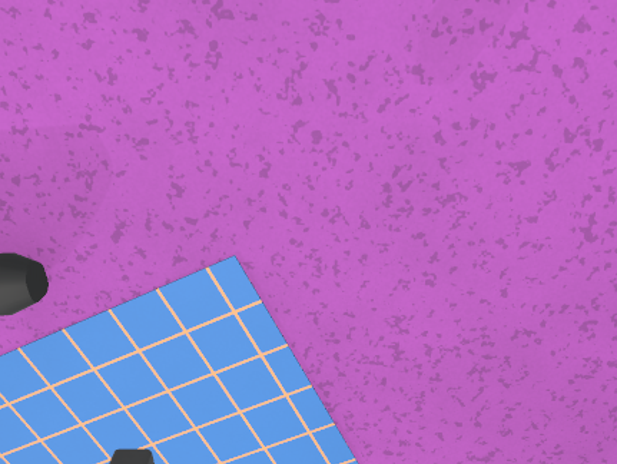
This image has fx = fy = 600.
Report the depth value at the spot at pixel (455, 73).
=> 12.0 centimetres
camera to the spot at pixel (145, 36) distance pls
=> 12.2 centimetres
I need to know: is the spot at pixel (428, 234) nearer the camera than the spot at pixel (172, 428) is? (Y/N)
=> Y
